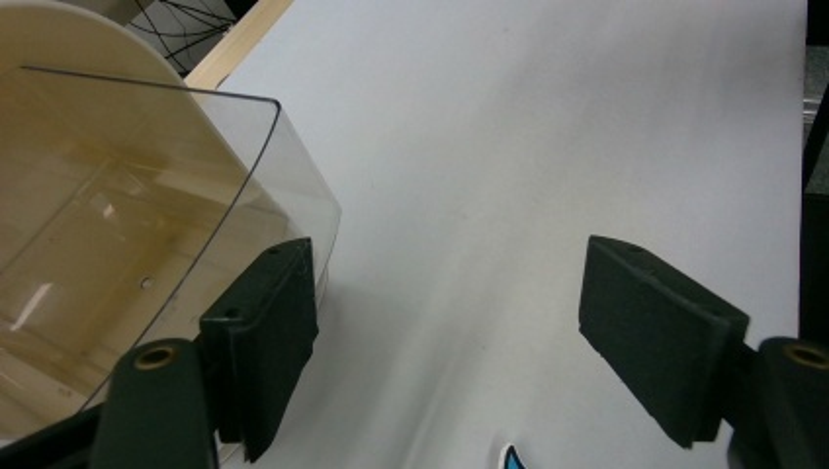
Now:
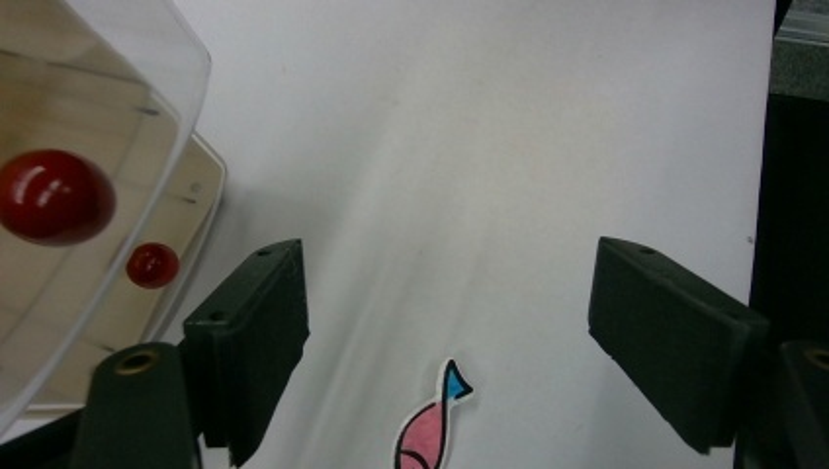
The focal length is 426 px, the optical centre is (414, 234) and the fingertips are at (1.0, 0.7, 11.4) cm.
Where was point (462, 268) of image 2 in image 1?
[520, 363]
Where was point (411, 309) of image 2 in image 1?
[476, 397]
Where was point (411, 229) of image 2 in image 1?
[476, 326]
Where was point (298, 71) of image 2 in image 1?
[384, 188]
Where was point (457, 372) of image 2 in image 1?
[516, 457]
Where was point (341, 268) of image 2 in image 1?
[415, 357]
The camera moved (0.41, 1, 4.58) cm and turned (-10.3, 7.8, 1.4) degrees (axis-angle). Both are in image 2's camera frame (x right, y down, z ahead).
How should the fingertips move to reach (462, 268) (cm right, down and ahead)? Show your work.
Match in image 1: (520, 363)
Lens distortion: small
Without the rotation = (520, 363) rotated by (10.3, -7.8, -1.4) degrees = (459, 279)
Disparity in y = 279 - 268 = 11 px
Pixels from centre = 279 - 234 = 45 px
Depth = (focal length × move down - pixels from centre × move ahead) / disparity = (426 × 1 - 45 × 4.58) / 11 = (426 - 206.1) / 11 = 219.9 / 11 = 20.0 cm
Right of the camera = (x - centre x) × depth / focal length = (462 - 414) × 20.0 / 426 = 2.3 cm
Down from the camera = (y - centre y) × depth / focal length = (268 - 234) × 20.0 / 426 = 1.6 cm
Offset = (right, down, depth) - fingertips = (2.3, 1.6, 20.0) - (1.0, 0.7, 11.4) = (1.3, 0.9, 8.6) cm
Would closing now pinch that exact spot? no
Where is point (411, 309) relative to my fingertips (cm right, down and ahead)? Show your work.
Match in image 1: (476, 397)
Lens distortion: small
Without the rotation = (476, 397) rotated by (10.3, -7.8, -1.4) degrees = (419, 312)
Disparity in x = 419 - 411 = 8 px, too small to triangulate
Depth ≈ 19.7 cm
Right of the camera = (x - centre x) × depth / focal length = (411 - 414) × 19.7 / 426 = -0.1 cm
Down from the camera = (y - centre y) × depth / focal length = (309 - 234) × 19.7 / 426 = 3.5 cm
Offset = (right, down, depth) - fingertips = (-0.1, 3.5, 19.7) - (1.0, 0.7, 11.4) = (-1.1, 2.8, 8.3) cm
Would closing now pinch that exact spot? no
